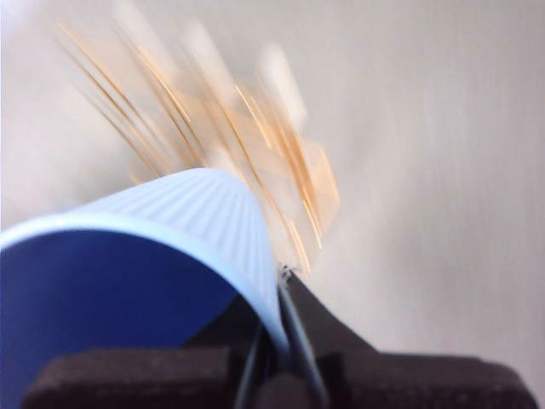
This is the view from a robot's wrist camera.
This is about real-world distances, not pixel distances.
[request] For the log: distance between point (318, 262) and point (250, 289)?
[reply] 13.3 in
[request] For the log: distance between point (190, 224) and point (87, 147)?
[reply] 20.6 in
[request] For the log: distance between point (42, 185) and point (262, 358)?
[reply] 22.2 in
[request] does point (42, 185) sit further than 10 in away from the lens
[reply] yes
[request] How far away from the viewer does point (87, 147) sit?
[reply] 22.2 in
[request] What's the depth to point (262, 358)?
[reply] 4.0 in
